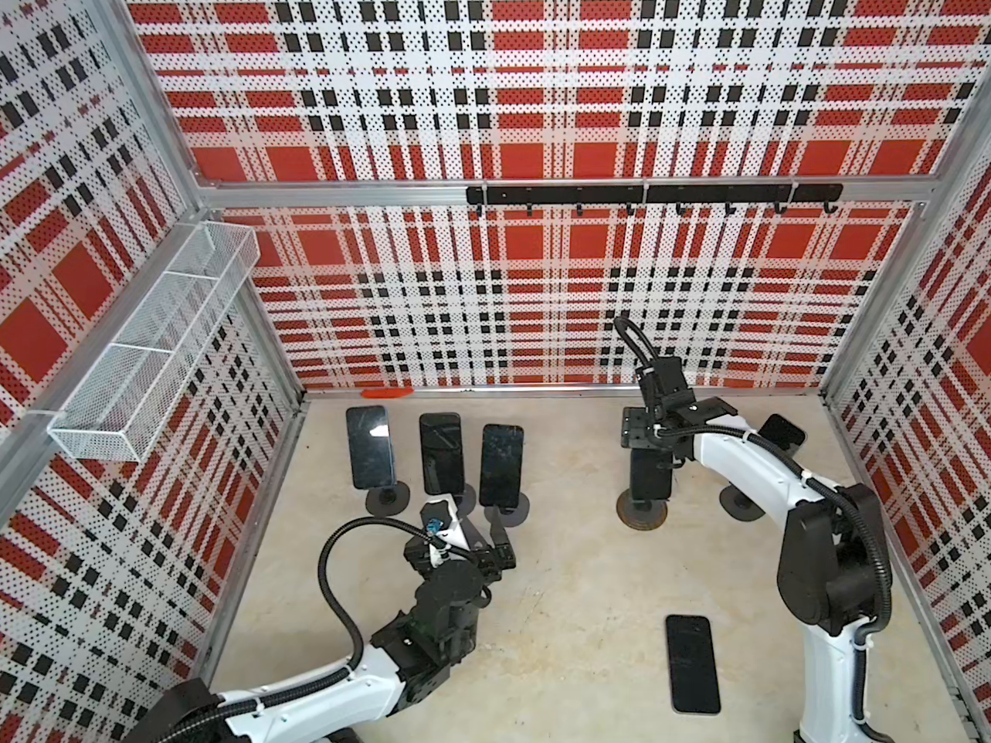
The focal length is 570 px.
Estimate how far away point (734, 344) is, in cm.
120.7
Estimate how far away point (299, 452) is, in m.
1.149
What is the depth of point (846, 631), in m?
0.570
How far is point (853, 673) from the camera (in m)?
0.594
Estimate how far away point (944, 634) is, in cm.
93.8
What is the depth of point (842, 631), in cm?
56.9
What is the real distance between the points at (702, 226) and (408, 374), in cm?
67.7
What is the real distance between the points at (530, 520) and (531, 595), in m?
0.146
